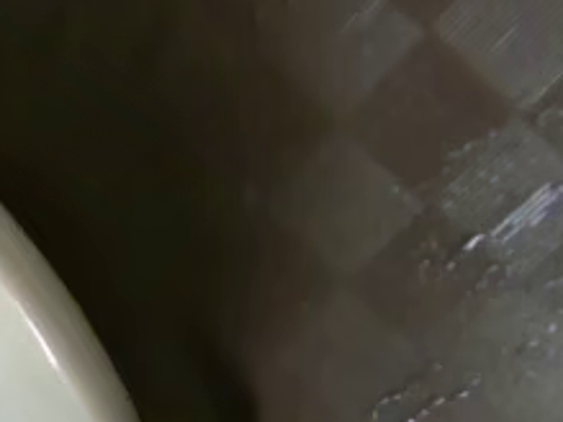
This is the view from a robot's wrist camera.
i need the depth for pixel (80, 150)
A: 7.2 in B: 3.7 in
B
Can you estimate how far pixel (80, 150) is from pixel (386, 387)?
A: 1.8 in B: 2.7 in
A
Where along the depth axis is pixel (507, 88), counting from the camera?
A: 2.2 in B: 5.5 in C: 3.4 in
C
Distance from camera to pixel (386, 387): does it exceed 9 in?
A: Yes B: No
B
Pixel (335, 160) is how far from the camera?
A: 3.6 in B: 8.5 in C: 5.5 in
A
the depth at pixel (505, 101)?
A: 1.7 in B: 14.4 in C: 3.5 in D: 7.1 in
C
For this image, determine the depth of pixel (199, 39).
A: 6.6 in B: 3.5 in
B
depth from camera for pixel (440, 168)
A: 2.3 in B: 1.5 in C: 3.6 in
C
